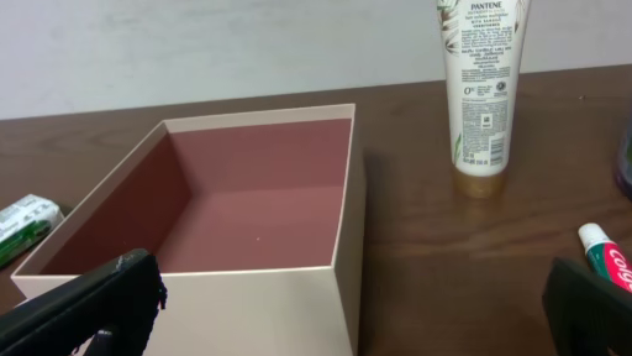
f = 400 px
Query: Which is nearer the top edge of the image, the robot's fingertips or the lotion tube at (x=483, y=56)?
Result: The lotion tube at (x=483, y=56)
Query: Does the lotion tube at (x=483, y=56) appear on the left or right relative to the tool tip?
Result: Right
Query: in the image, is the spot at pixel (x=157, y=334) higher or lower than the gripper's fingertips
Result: Lower
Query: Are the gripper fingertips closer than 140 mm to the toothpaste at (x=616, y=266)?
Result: Nope
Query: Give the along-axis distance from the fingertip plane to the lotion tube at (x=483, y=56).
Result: About 9.3 in
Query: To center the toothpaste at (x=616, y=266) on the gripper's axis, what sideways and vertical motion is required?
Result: Right: 7.0 in, down: 4.5 in
